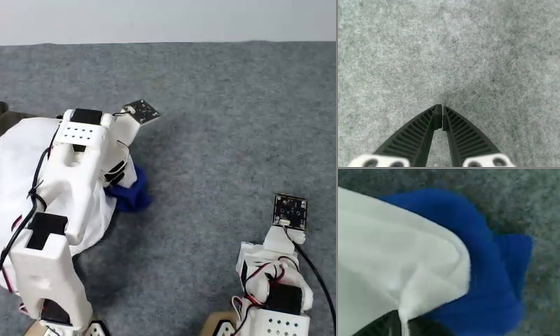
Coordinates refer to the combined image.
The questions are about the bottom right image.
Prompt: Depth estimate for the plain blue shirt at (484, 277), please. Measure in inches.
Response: 5.7 inches

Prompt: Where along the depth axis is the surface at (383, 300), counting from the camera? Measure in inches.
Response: 5.8 inches

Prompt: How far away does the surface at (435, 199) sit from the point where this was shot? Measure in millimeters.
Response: 132 millimeters

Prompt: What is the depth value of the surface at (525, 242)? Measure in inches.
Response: 5.7 inches

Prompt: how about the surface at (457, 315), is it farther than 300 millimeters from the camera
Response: no

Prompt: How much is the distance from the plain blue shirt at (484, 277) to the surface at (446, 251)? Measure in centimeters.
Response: 2.5 centimeters

